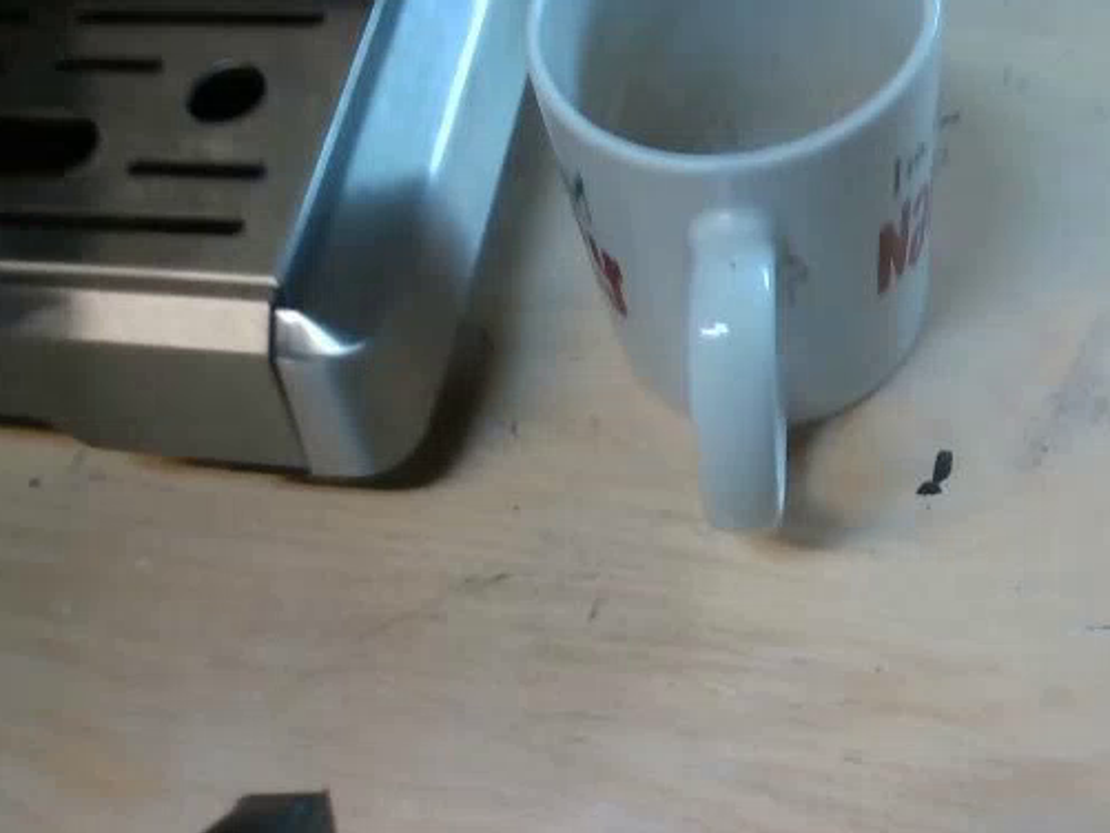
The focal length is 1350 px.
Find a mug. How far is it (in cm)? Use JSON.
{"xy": [749, 213], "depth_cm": 25.5}
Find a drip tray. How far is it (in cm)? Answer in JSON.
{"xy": [326, 242], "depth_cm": 29.8}
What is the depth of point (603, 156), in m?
0.253
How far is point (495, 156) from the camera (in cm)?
34.3
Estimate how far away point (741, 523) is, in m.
0.282
